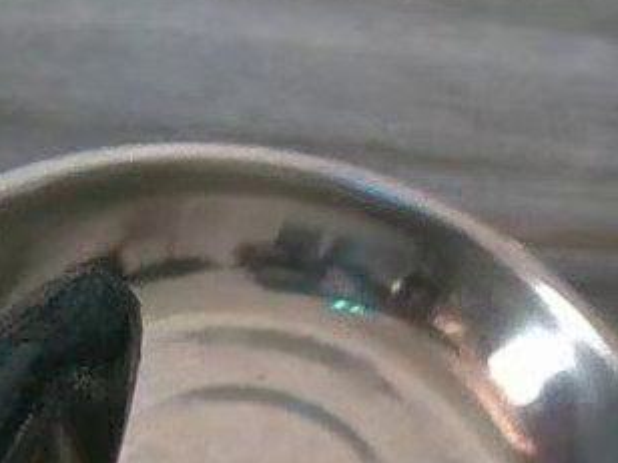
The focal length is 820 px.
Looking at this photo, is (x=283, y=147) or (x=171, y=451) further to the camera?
(x=283, y=147)

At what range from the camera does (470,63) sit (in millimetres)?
283

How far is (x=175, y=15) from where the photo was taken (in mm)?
265

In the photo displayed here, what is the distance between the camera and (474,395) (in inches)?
6.51

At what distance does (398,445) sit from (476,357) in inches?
1.01

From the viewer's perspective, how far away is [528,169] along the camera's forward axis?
0.238 meters

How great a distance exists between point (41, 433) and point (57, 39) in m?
0.193

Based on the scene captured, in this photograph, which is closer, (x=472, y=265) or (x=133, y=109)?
(x=472, y=265)

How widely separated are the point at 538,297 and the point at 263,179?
0.203ft

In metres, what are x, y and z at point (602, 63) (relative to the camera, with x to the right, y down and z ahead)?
(0.111, -0.064, 0.307)

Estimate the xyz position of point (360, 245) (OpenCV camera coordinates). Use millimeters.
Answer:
(11, 3, 172)

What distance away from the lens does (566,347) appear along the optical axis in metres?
0.161

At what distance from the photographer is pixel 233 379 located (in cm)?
16.1

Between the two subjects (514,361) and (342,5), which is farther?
(342,5)

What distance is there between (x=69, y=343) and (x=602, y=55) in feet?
0.932

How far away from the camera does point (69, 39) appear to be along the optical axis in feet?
0.787

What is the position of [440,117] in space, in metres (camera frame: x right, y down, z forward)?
(0.041, -0.035, 0.251)

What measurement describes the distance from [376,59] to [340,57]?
0.044 ft

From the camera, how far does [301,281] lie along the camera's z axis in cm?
17.2

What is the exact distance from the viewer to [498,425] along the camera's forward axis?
0.161 metres

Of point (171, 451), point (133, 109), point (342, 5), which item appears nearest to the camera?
point (171, 451)

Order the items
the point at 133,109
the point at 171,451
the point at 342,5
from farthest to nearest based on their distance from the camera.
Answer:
1. the point at 342,5
2. the point at 133,109
3. the point at 171,451

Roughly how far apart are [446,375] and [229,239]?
53mm
